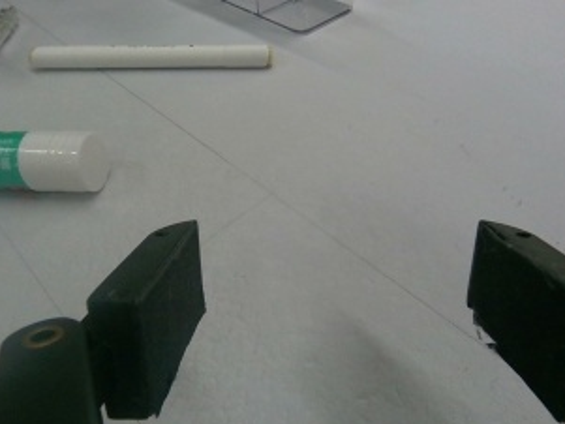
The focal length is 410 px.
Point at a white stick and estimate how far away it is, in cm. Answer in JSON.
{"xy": [77, 57], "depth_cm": 24.2}
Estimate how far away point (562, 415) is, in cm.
7.1
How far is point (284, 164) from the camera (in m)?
0.191
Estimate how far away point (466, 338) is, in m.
0.136
